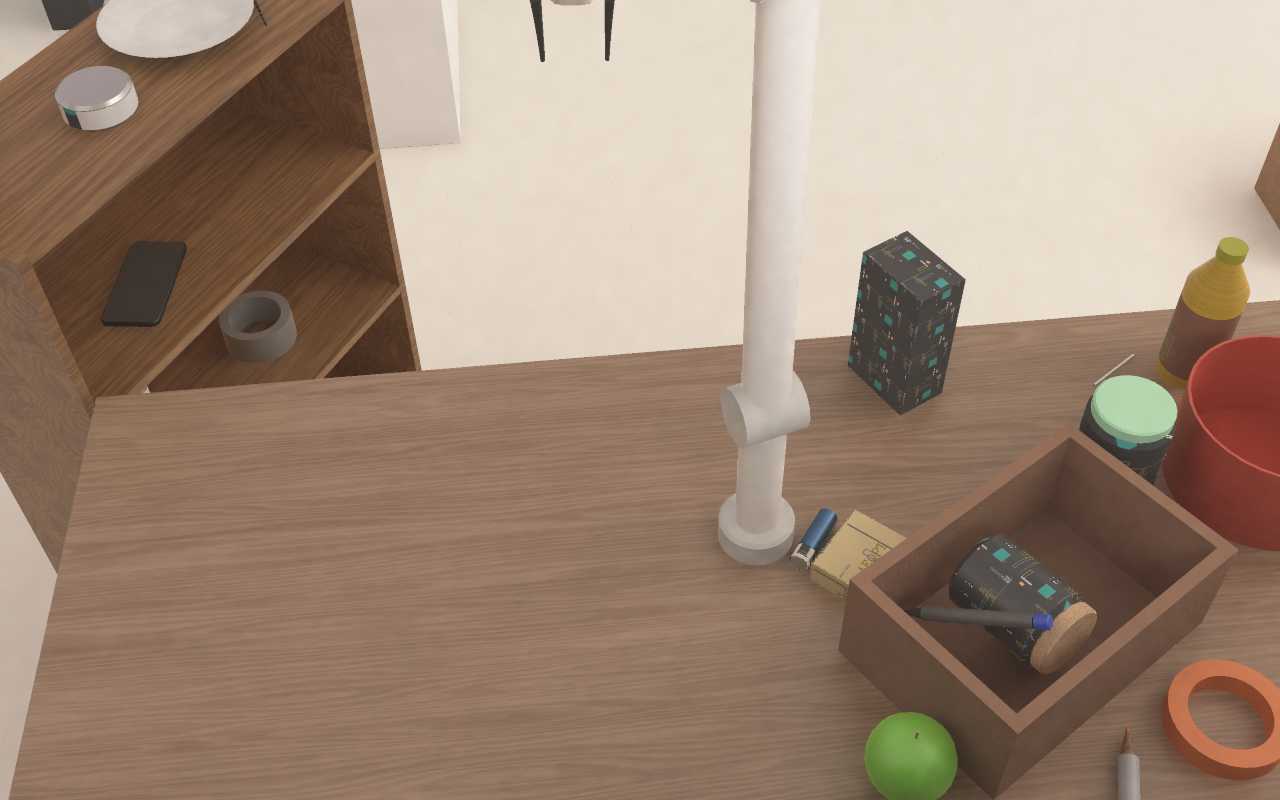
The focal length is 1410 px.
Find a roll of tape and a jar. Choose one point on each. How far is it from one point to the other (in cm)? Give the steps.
Roll of tape: at (1208, 749), depth ≈ 126.2 cm
Jar: at (1023, 591), depth ≈ 125.6 cm
Gap in the image plane ≈ 22.0 cm
Depth gap = 126.2 - 125.6 = 0.6 cm
Total distance = √(gap in the image plane² + depth gap²) = √(22.0² + 0.6²) = 22.0 cm
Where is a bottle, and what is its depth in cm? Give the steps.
Location: (1205, 311)
Edges: (1178, 301), (1237, 324)
Size in the image = √((1237 - 1178)² + (324 - 301)²) = 63 px
True size ≈ 6.5 cm
Depth = focal length × true size / size in the image = 1410 × 6.5 / 63 = 145.5 cm
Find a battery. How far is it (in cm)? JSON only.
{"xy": [813, 539], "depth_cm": 143.0}
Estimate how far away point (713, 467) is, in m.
1.522
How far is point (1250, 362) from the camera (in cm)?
150.7
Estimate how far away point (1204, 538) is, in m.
1.301
